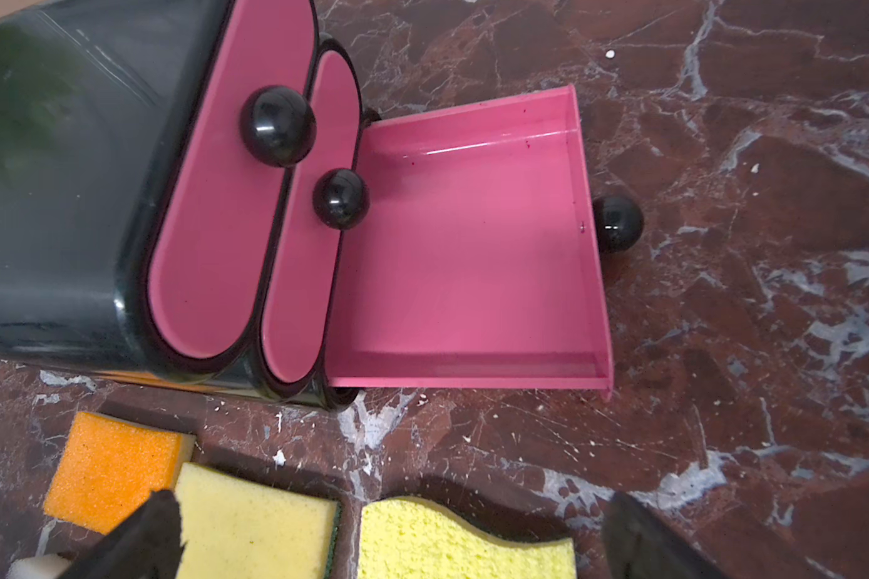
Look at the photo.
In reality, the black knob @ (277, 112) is 2.9cm wide.
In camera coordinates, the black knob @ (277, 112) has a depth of 16.6cm.
